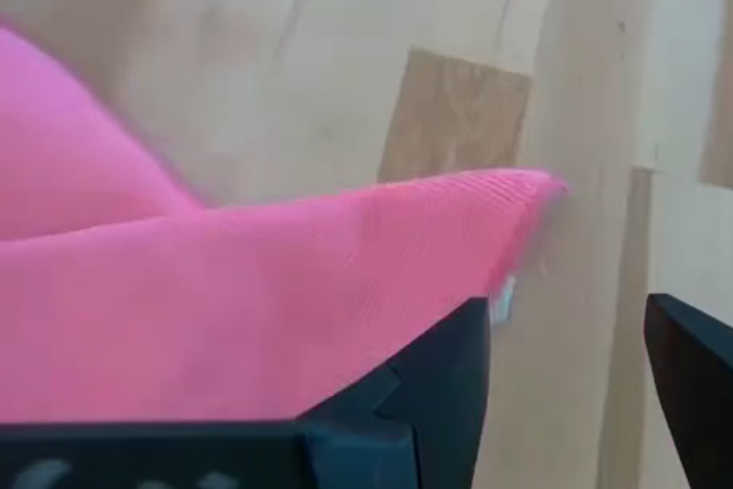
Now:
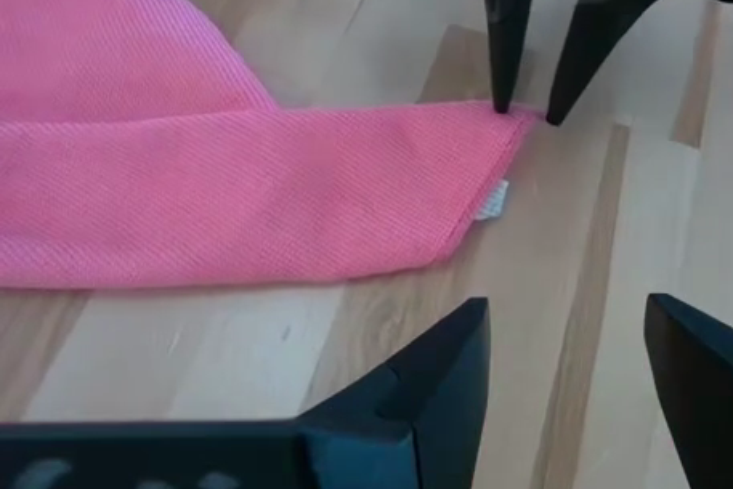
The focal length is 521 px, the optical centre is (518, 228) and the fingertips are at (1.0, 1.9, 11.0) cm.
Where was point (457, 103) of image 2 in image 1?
[446, 176]
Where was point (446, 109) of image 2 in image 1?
[433, 186]
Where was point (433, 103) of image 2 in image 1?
[414, 179]
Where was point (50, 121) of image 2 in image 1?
out of view
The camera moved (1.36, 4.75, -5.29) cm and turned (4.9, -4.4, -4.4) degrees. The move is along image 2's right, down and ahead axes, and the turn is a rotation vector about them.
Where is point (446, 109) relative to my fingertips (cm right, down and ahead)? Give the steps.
Match in image 1: (433, 186)
Lens distortion: small
Without the rotation = (433, 186) rotated by (-4.9, 4.4, 4.4) degrees = (476, 226)
Parallax in y = 226 − 109 = 117 px
Pixels from centre = 226 − 228 = -2 px
Depth = (focal length × move down − pixels from centre × move ahead) ÷ parallax = (521 × 4.75 − (-2) × (-5.29)) ÷ 117 = (2474.75 − 10.58) ÷ 117 = 2464.17 ÷ 117 = 21.1 cm
Right of the camera = (x − centre x) × depth ÷ focal length = (446 − 518) × 21.1 ÷ 521 = -2.9 cm
Down from the camera = (y − centre y) × depth ÷ focal length = (109 − 228) × 21.1 ÷ 521 = -4.8 cm
Offset = (right, down, depth) − fingertips = (-2.9, -4.8, 21.1) − (1.0, 1.9, 11.0) = (-3.9, -6.7, 10.1) cm
Between the fingers? no
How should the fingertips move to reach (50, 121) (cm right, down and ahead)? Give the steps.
Match in image 1: out of view, so can't triangulate
Estimated depth ≈ 20.3 cm
Right of the camera ≈ -18.5 cm
Down from the camera ≈ -4.2 cm
Offset = (right, down, depth) − fingertips = (-18.5, -4.2, 20.3) − (1.0, 1.9, 11.0) = (-19.5, -6.1, 9.3) cm
Between the fingers? no
